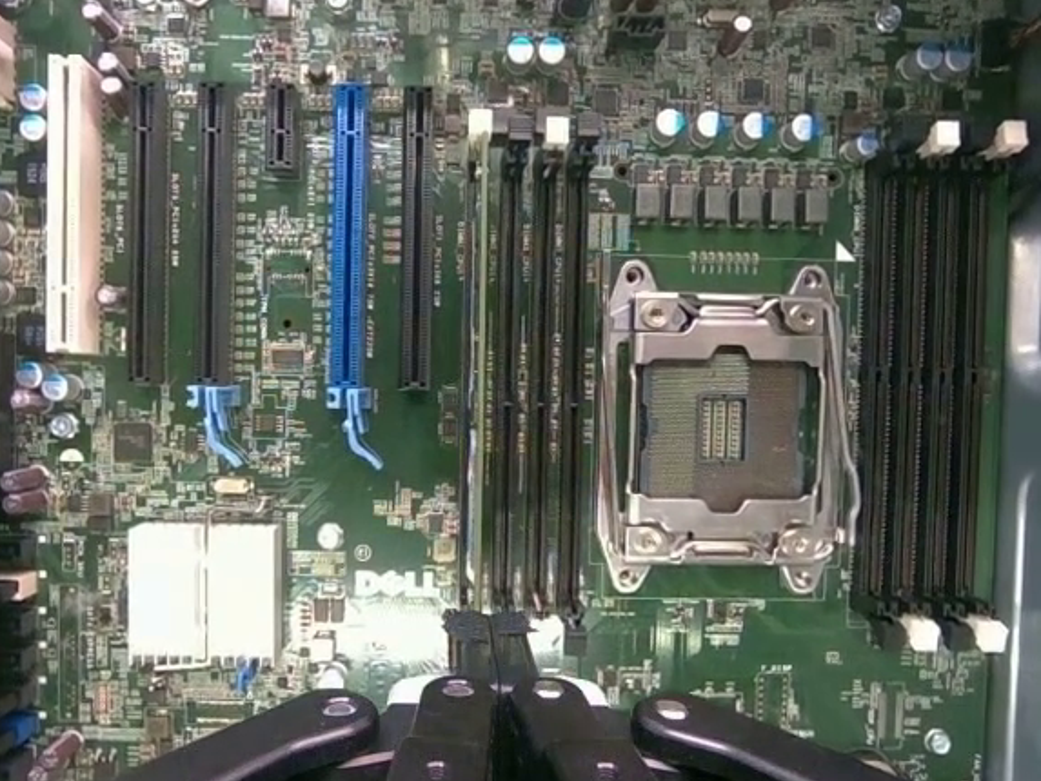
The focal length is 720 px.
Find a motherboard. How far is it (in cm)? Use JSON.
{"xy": [426, 242], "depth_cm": 21.7}
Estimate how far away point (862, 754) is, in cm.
22.6
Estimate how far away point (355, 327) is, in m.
0.213
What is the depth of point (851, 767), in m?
0.087
